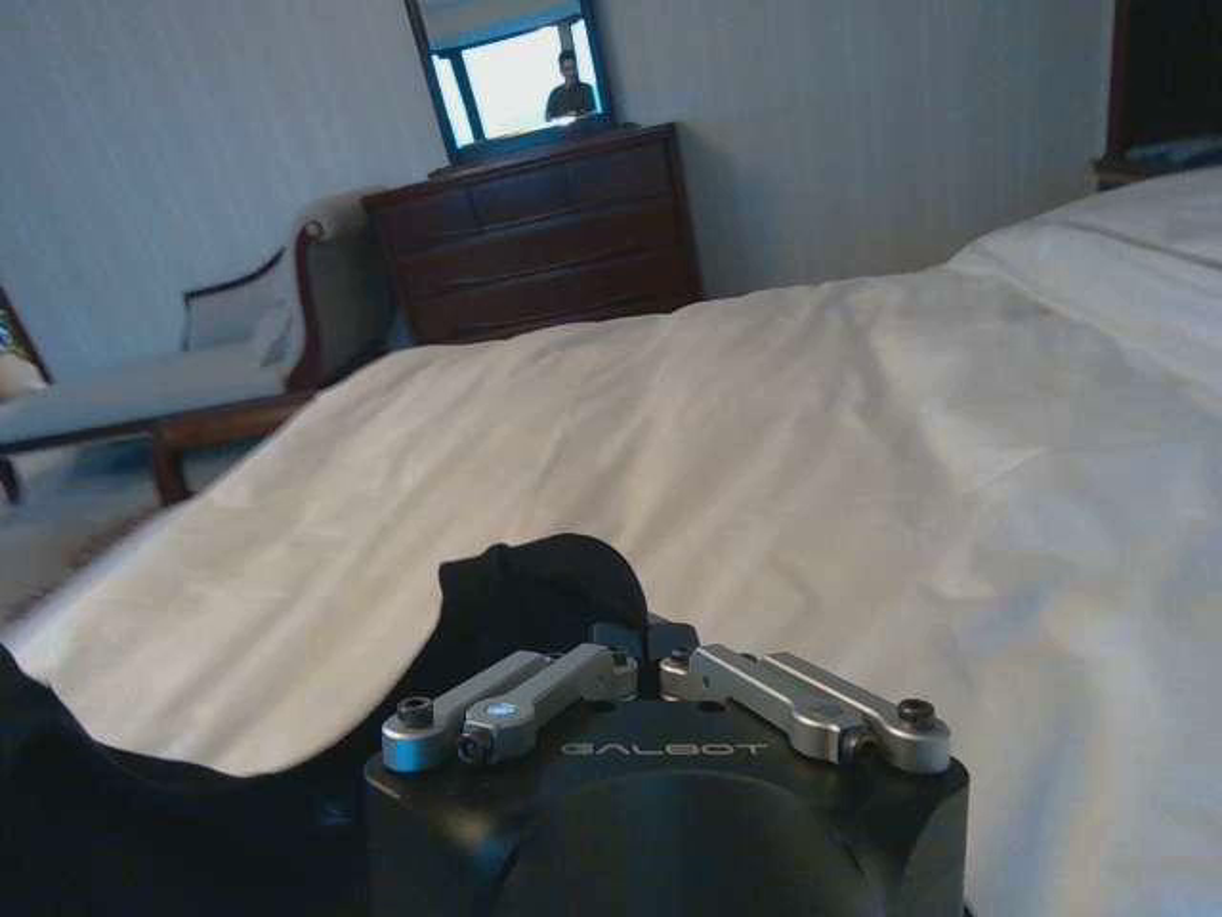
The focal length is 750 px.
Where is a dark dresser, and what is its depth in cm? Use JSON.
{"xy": [575, 230], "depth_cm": 265.9}
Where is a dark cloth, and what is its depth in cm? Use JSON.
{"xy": [566, 100], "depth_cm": 290.0}
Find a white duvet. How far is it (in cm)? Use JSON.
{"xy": [936, 482], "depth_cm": 59.7}
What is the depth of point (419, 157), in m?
3.071
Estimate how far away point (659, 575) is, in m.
0.563
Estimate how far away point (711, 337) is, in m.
1.054
